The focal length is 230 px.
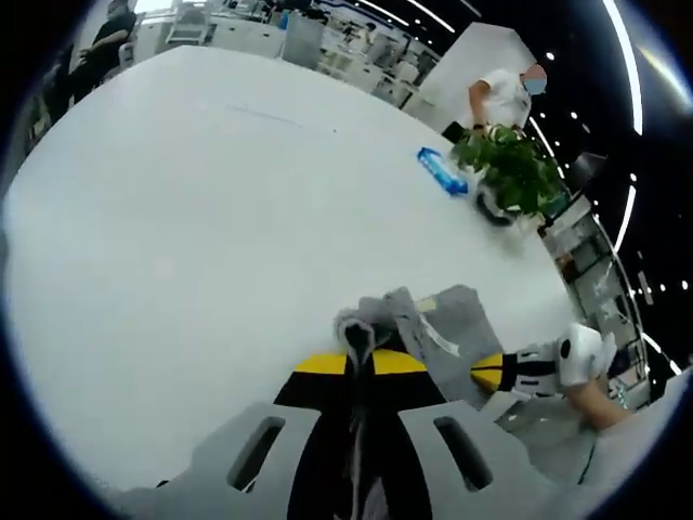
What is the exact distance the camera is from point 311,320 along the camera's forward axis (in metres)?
0.20

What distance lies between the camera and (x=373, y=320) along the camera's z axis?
0.400ft

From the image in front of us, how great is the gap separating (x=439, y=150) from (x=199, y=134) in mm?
839

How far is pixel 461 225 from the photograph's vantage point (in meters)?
0.49

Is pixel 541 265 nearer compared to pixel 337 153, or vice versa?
pixel 337 153

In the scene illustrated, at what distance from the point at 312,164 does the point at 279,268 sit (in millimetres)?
194

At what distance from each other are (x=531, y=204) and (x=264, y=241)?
66.6 cm

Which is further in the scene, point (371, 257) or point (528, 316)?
point (528, 316)

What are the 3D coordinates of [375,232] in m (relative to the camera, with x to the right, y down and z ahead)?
(0.027, -0.027, 0.318)

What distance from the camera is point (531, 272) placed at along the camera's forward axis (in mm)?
663

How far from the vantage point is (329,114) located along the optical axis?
0.49 meters

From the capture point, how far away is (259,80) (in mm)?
447

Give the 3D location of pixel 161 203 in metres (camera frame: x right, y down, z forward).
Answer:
(-0.207, -0.052, 0.176)

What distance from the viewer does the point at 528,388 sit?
181mm

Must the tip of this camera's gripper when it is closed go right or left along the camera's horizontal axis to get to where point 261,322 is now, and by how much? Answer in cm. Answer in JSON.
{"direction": "left", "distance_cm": 7.7}

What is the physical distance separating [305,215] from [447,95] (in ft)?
11.27

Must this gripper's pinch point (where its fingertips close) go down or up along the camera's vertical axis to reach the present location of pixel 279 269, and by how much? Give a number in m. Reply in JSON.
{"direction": "up", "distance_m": 0.034}

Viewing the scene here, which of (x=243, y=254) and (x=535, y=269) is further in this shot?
(x=535, y=269)

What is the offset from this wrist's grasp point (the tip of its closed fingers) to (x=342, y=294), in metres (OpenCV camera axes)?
(-0.011, -0.007, 0.111)

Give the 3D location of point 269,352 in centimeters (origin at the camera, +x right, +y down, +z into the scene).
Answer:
(-7.1, 8.2, 16.6)

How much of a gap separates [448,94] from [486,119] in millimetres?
1969

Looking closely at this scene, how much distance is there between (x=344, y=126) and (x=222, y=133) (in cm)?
29.9

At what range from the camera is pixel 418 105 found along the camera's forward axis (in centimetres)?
293.5

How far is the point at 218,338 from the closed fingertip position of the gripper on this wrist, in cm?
11.2

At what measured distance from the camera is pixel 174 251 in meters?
0.16

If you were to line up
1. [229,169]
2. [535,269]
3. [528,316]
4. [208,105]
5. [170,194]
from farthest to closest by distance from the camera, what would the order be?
[535,269]
[528,316]
[208,105]
[229,169]
[170,194]

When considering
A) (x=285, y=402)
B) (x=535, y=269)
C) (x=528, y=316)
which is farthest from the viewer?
(x=535, y=269)
